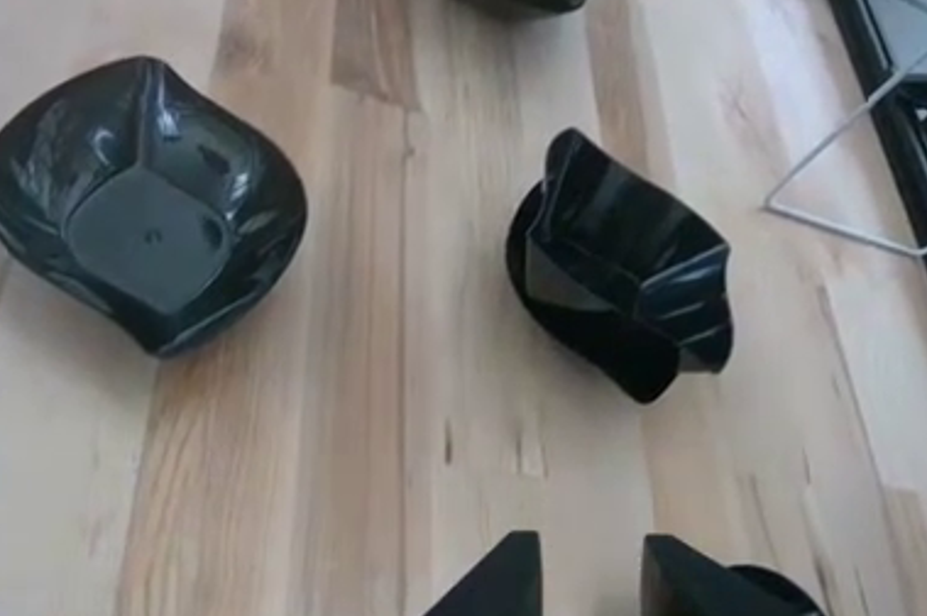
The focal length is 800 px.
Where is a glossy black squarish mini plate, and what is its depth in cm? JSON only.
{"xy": [143, 204], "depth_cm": 24.6}
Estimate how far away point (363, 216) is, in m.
0.301
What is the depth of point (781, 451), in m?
0.347
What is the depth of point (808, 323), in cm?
39.8
